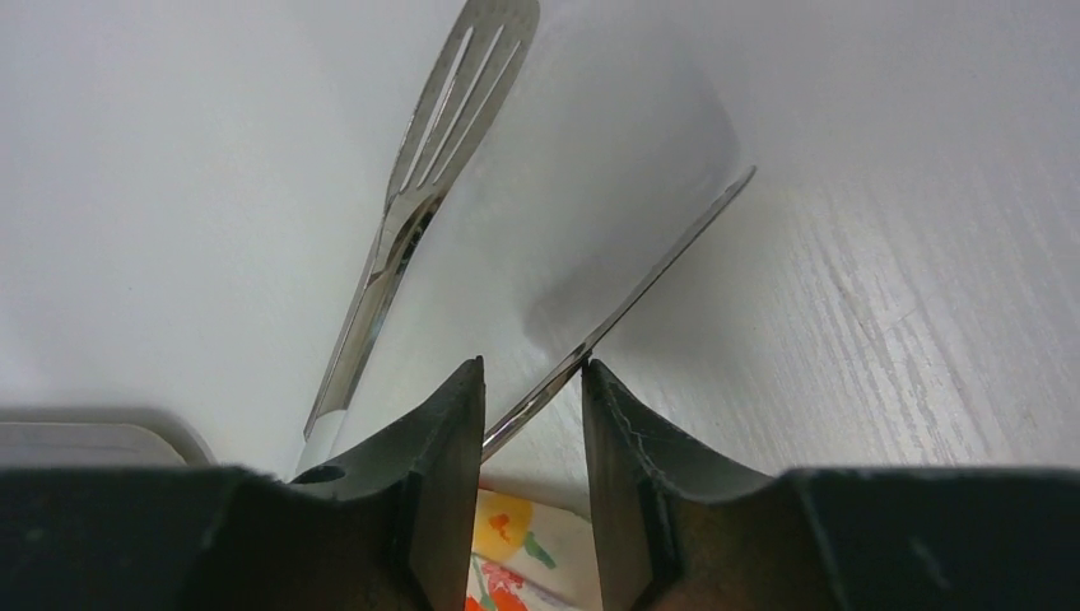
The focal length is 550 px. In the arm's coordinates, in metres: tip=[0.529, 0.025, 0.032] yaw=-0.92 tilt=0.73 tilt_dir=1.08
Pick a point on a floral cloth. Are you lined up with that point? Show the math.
Floral cloth: at (534, 573)
Going straight down, the gripper lands at: (554, 349)
Offset right in the picture ≈ 0.001 m
Offset up in the picture ≈ -0.065 m
Picture right, in the arm's axes = (cos(yaw), sin(yaw)) = (cos(-0.92), sin(-0.92)) = (0.606, -0.796)
Picture up, in the arm's axes = (-sin(yaw), cos(yaw)) = (0.796, 0.606)
Move = offset right × picture right + offset up × picture up = 0.001 × (0.606, -0.796) + (-0.065) × (0.796, 0.606) = (-0.051, -0.040) m
New position = tip + move = (0.529, 0.025) + (-0.051, -0.040) = (0.478, -0.015) m
Length of the move = √((-0.051)² + (-0.040)²) = 0.065 m
Lined up (within 0.02 m)? 0.065 ≥ 0.02, so no
